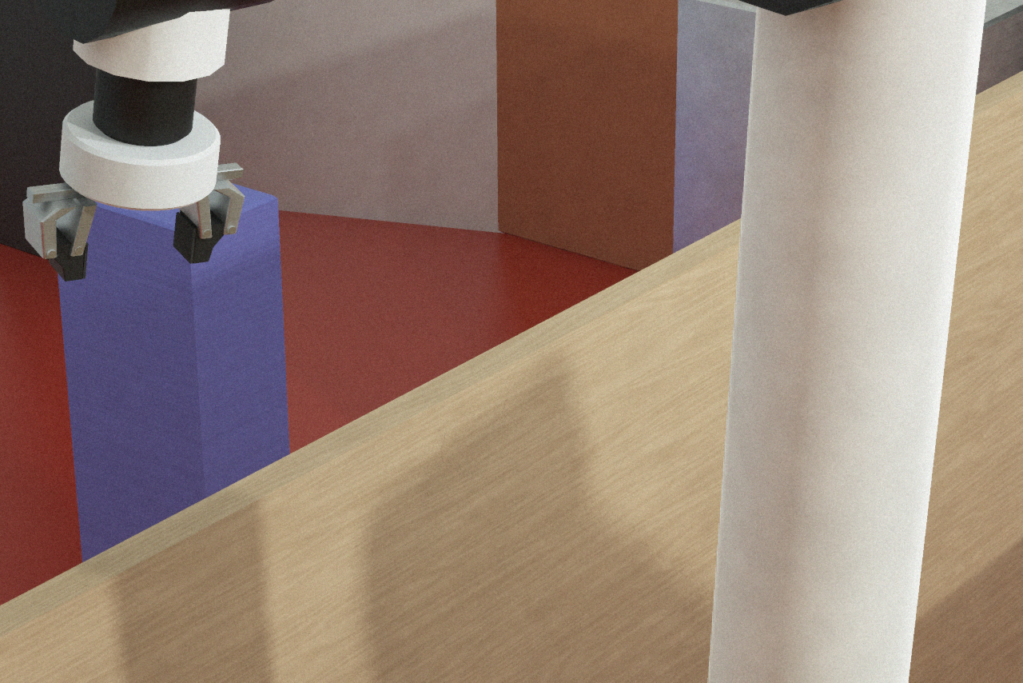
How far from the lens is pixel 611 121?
3907 millimetres

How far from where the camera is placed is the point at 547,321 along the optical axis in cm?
135.0

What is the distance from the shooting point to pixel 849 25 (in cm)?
85.0

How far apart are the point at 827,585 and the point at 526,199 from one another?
3.141m

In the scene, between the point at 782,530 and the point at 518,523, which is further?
the point at 518,523

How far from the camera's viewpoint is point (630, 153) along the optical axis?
3904mm

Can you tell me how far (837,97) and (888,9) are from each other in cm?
3.5

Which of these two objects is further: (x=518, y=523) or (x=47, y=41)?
(x=47, y=41)

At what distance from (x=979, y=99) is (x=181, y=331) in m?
1.122

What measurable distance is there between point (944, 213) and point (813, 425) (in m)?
0.090

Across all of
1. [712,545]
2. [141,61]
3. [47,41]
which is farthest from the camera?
[47,41]

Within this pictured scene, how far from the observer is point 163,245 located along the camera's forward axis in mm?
2559

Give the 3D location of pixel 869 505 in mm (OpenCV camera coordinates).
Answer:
(131, 60, 932)

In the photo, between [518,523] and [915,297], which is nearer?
[915,297]

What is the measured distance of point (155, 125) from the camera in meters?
1.304

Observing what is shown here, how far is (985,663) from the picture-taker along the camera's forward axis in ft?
6.187

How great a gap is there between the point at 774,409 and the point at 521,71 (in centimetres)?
309.7

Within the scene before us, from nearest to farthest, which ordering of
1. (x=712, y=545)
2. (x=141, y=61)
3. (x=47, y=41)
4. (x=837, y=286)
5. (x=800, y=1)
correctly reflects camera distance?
1. (x=800, y=1)
2. (x=837, y=286)
3. (x=141, y=61)
4. (x=712, y=545)
5. (x=47, y=41)

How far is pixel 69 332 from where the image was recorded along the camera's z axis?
106.33 inches

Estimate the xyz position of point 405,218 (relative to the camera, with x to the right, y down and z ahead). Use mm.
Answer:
(-173, -200, 4169)

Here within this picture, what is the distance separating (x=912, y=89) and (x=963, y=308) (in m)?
0.863

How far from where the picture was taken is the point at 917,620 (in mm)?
1771

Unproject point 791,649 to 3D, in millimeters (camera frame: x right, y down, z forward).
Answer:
(105, 116, 961)
